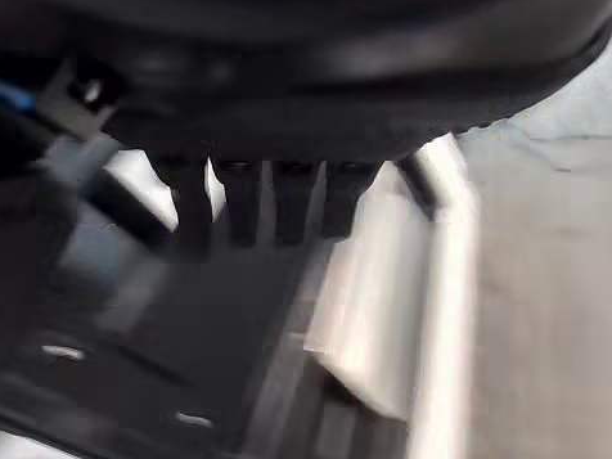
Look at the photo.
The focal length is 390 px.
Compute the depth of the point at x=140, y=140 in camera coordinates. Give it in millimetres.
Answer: 68 mm
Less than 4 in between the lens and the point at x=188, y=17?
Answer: yes
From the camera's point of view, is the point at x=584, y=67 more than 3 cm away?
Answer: yes
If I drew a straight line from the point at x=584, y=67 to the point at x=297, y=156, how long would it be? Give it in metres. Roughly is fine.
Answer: 0.05 m
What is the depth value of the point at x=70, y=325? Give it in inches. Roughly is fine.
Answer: 7 in
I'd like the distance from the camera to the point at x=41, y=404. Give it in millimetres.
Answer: 175 mm
